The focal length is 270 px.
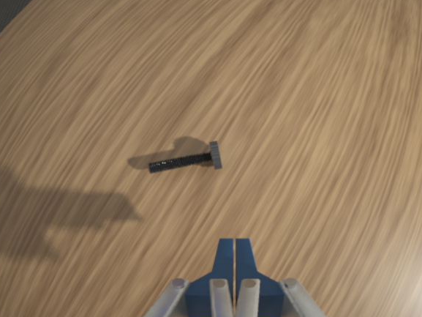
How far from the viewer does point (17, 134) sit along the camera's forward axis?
0.706 ft

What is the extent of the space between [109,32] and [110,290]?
241 millimetres

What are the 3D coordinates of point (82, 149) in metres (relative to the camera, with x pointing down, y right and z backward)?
(-0.008, -0.106, -0.203)

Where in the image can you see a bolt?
[189,160]

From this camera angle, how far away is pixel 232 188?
0.600ft

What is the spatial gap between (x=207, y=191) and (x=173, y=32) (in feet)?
0.51

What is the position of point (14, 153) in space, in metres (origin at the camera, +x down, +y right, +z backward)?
(-0.005, -0.191, -0.209)

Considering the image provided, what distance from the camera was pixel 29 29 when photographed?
0.882ft

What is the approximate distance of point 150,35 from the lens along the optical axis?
236mm

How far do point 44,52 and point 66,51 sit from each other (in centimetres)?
3.7

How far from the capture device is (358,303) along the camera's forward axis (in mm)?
148

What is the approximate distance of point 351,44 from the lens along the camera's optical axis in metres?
0.22

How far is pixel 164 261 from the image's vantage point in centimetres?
17.0

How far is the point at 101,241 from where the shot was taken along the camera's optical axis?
178 millimetres
